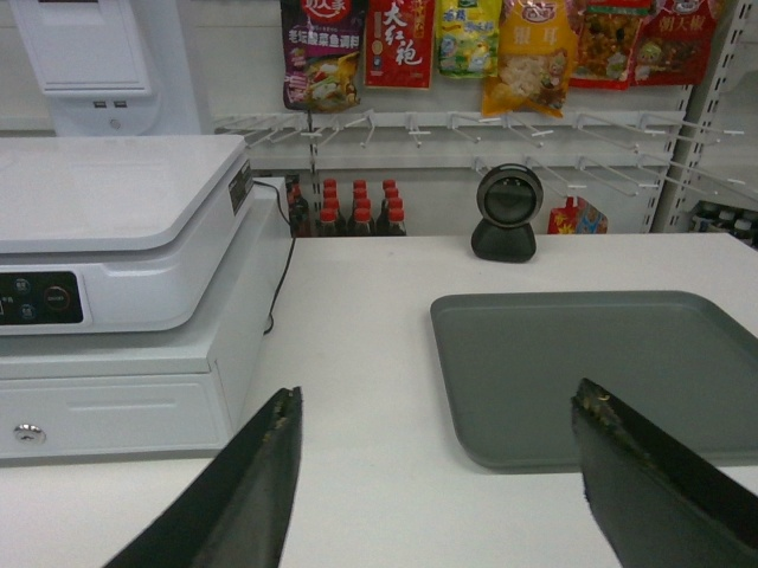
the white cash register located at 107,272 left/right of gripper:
left
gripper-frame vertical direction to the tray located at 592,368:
down
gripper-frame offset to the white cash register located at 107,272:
left 0.189 m / down 0.074 m / forward 0.199 m
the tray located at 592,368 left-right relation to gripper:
right
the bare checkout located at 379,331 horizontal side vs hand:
left
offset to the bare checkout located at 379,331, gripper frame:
left 0.018 m / down 0.244 m / forward 0.374 m
